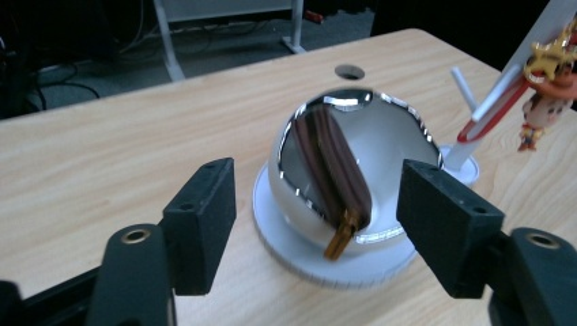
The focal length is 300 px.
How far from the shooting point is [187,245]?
7.1 cm

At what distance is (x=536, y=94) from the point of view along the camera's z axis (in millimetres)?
242

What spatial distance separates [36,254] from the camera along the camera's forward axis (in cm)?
24.5

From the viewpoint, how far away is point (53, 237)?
25.6cm

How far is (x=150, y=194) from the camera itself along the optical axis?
0.960ft

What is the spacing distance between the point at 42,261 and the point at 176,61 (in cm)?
161.7

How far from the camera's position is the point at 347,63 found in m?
0.496

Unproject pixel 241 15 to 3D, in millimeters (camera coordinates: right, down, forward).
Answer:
(-264, -851, 1695)

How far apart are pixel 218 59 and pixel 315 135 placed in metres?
1.736

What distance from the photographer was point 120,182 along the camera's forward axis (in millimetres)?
300

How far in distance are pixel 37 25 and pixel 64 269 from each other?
1.657m

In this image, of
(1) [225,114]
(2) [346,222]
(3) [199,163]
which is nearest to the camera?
(2) [346,222]

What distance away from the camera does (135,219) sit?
27.3cm

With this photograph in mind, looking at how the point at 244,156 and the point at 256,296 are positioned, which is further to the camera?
the point at 244,156

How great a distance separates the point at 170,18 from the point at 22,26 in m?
0.709

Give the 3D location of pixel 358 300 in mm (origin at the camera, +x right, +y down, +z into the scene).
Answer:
(58, 112, 237)

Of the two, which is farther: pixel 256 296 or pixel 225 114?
pixel 225 114
